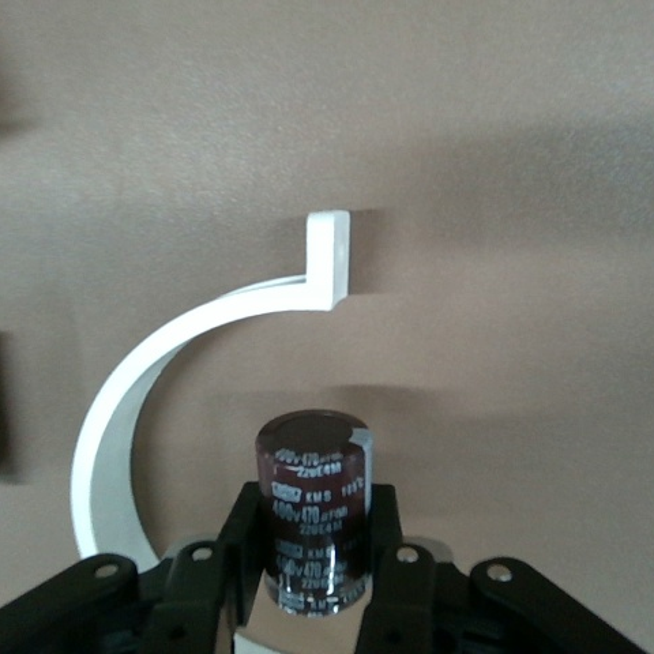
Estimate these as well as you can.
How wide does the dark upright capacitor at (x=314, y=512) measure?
roughly 2.6 cm

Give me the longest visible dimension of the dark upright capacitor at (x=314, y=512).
roughly 5.3 cm

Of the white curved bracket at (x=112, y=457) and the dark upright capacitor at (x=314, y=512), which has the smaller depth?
the dark upright capacitor

